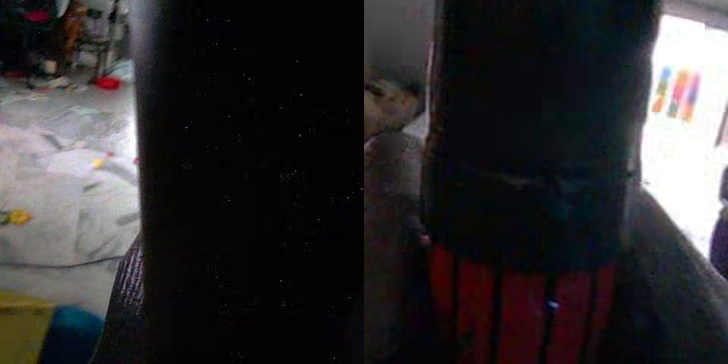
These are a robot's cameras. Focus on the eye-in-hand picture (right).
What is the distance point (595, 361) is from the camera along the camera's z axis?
6.4 centimetres

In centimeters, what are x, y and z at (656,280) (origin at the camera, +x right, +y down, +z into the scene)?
(1.1, 1.0, 6.3)

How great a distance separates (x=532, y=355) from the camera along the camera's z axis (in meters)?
0.061

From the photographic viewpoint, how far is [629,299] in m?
0.063

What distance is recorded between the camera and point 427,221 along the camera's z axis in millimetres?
62

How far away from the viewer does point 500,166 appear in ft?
0.183

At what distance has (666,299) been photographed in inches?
2.45

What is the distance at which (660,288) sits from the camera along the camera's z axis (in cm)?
6.3

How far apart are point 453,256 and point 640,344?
0.065 ft

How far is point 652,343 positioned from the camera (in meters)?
0.061

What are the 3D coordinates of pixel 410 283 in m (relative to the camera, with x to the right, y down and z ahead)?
(-0.014, 0.010, 0.060)

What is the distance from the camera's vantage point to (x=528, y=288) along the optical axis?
0.059 metres

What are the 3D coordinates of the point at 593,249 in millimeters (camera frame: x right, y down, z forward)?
(4, 6, 60)

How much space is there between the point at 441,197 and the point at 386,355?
0.016 meters

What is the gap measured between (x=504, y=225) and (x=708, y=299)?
0.022 metres
